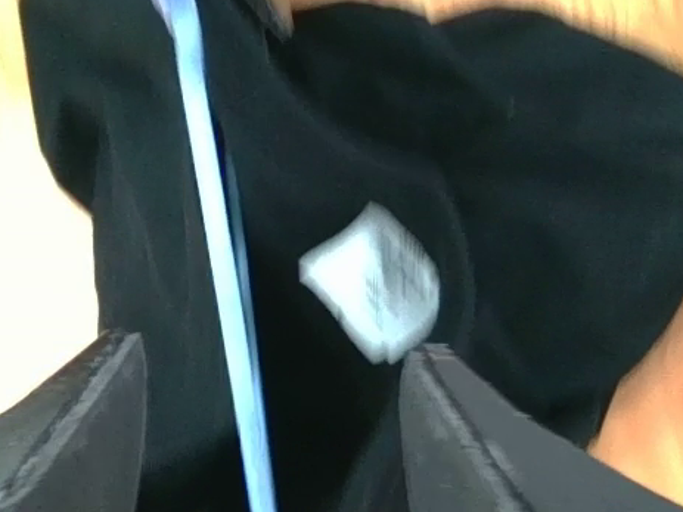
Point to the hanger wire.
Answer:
[199, 170]

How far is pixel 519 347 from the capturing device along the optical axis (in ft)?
1.210

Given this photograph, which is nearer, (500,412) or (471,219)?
(500,412)

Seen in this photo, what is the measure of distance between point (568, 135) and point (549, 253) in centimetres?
4.8

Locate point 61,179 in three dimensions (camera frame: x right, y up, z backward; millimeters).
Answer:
(-129, 35, -429)

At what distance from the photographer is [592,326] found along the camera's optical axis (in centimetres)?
36.5

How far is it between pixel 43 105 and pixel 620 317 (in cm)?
26.0

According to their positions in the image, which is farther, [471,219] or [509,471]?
[471,219]

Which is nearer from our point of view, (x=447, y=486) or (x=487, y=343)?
(x=447, y=486)

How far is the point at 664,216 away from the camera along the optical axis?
0.359 meters

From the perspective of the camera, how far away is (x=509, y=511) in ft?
0.273

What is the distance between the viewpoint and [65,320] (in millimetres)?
433

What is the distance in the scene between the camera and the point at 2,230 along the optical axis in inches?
17.34

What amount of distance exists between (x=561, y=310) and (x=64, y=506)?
0.954 ft

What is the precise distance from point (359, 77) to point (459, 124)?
0.180 ft

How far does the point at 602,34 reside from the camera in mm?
422

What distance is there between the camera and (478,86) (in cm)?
40.9

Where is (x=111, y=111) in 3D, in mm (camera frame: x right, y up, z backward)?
(-96, 60, -389)
